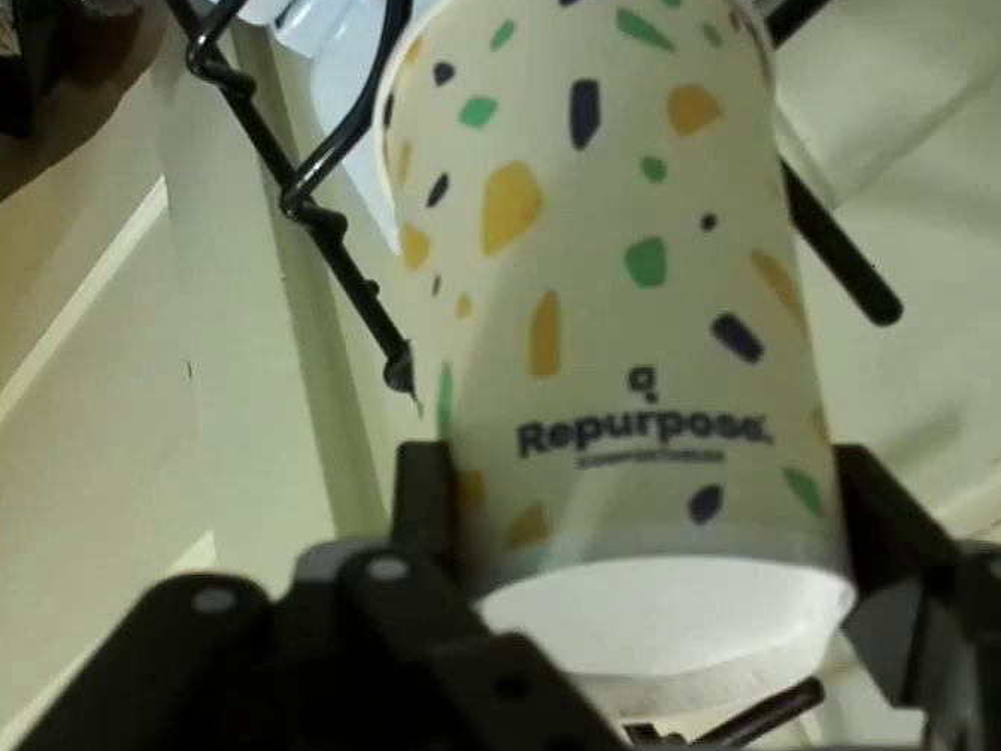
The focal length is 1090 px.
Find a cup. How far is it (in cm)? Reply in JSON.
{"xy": [579, 172], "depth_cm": 16.1}
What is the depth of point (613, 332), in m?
0.149
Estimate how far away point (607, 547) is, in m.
0.135
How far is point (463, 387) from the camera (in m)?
0.158
